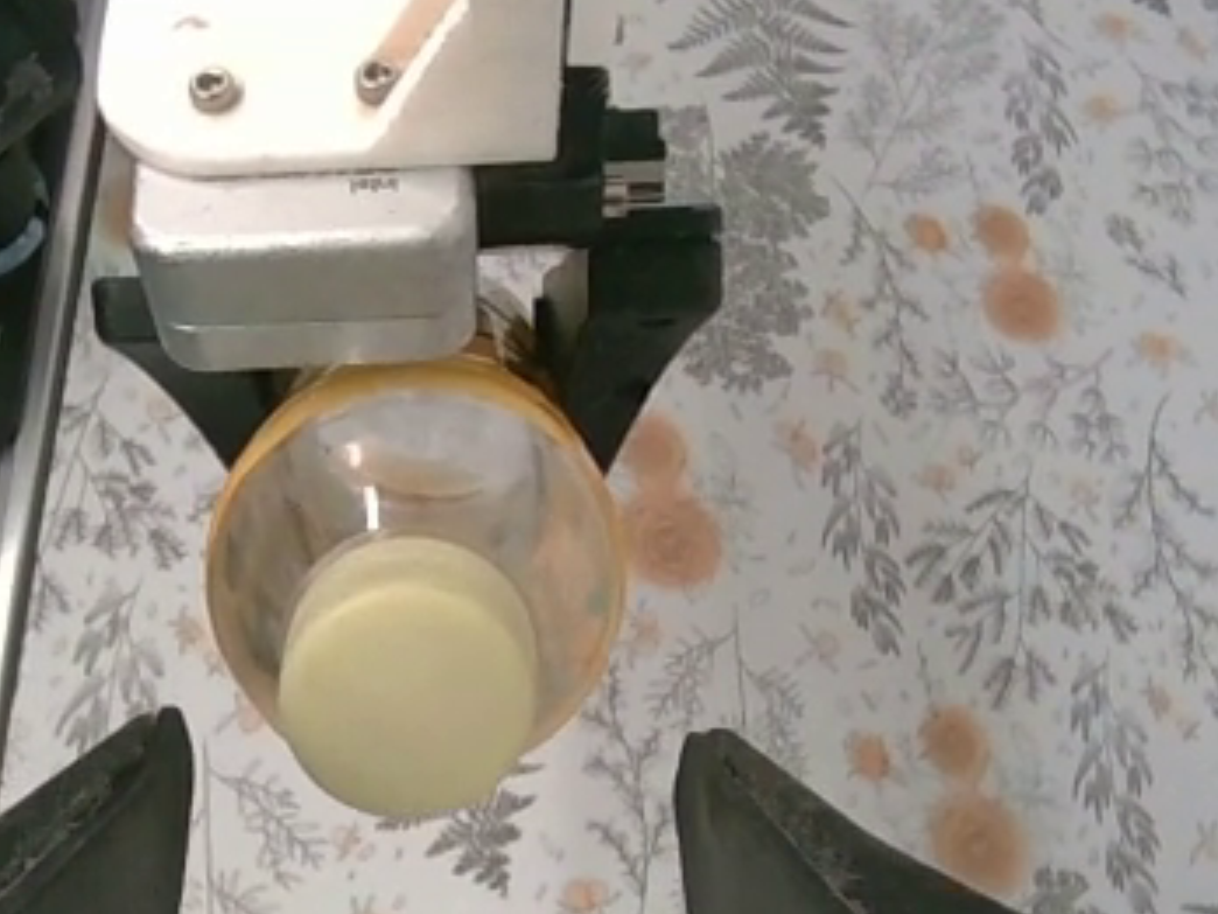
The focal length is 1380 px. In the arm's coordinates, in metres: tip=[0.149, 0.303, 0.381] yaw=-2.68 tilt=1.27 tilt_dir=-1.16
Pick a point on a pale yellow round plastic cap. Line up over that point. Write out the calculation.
Pale yellow round plastic cap: pixel (414, 670)
Where the gripper would land: (421, 775)
Offset right in the picture ≈ -0.001 m
Offset up in the picture ≈ 0.011 m
Picture right, in the arm's axes = (cos(yaw), sin(yaw)) = (cos(-2.68), sin(-2.68)) = (-0.895, -0.445)
Picture up, in the arm's axes = (-sin(yaw), cos(yaw)) = (0.445, -0.895)
Move = offset right × picture right + offset up × picture up = -0.001 × (-0.895, -0.445) + 0.011 × (0.445, -0.895) = (0.006, -0.009) m
Goal = tip + move = (0.149, 0.303) + (0.006, -0.009) = (0.155, 0.294) m
Length of the move = √(0.006² + (-0.009)²) = 0.011 m
Already lined up (within 0.02 m)? 0.011 < 0.02, so yes
